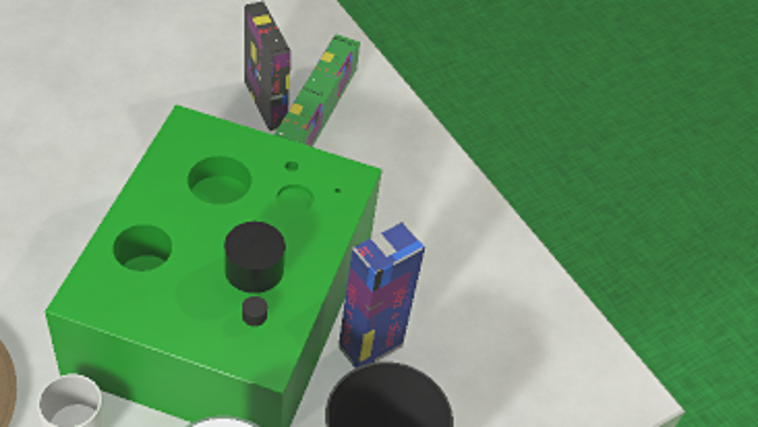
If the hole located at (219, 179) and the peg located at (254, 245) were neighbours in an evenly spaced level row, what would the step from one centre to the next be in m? 0.077
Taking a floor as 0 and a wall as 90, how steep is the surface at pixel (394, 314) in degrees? 90
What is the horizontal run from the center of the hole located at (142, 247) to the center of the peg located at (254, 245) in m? 0.072
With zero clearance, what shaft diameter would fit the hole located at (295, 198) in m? 0.025
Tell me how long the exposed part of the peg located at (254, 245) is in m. 0.025
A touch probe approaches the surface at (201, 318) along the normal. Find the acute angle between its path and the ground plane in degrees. 90
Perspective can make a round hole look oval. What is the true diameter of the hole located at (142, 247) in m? 0.037
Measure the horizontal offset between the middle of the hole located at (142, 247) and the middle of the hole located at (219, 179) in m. 0.074
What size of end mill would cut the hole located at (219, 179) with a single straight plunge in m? 0.043
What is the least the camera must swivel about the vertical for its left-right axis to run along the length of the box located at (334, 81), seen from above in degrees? 70
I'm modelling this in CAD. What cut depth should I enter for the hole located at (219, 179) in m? 0.021
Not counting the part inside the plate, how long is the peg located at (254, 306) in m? 0.010
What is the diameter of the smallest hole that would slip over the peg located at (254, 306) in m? 0.015
